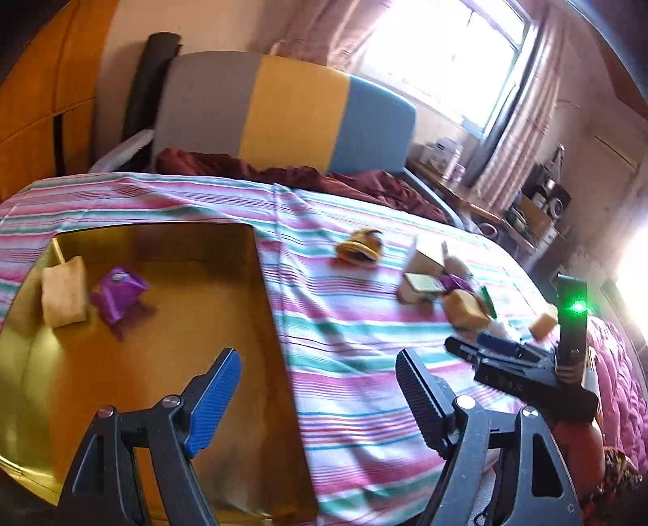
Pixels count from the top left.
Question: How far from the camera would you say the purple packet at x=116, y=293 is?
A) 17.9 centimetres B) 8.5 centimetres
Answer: A)

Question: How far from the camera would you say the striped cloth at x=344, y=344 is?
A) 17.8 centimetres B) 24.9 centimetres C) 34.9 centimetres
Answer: B)

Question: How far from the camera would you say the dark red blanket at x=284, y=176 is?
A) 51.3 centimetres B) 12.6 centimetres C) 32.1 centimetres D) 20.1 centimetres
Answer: A)

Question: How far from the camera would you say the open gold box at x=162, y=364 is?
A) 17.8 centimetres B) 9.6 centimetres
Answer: A)

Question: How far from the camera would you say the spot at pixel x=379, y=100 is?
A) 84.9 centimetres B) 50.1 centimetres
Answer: A)

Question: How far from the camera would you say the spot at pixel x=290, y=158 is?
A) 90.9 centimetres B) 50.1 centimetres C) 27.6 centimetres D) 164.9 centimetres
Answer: A)

